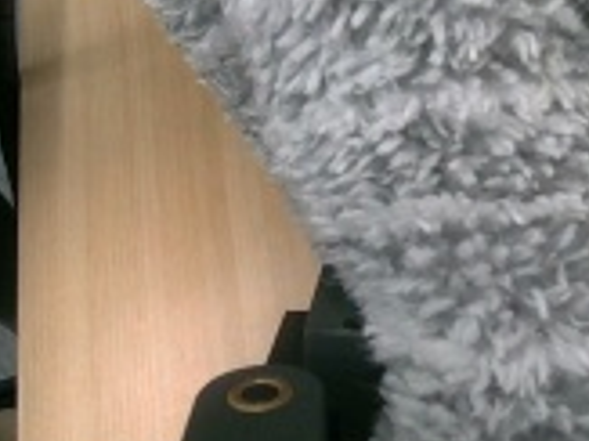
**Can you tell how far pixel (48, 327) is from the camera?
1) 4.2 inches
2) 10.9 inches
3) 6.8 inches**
2) 10.9 inches

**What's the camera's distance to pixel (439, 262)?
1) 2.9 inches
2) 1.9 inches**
1) 2.9 inches

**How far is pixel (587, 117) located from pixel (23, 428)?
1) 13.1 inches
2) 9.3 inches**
2) 9.3 inches

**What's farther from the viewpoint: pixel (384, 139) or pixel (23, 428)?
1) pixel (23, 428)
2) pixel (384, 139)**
1) pixel (23, 428)

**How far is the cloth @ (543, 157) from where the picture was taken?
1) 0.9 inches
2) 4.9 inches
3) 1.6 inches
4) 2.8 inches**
4) 2.8 inches

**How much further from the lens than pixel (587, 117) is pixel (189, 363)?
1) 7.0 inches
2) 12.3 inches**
1) 7.0 inches

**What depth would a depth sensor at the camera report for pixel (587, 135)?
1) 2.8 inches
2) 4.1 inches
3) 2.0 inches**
1) 2.8 inches

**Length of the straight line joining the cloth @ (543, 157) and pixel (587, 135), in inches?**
0.2 inches

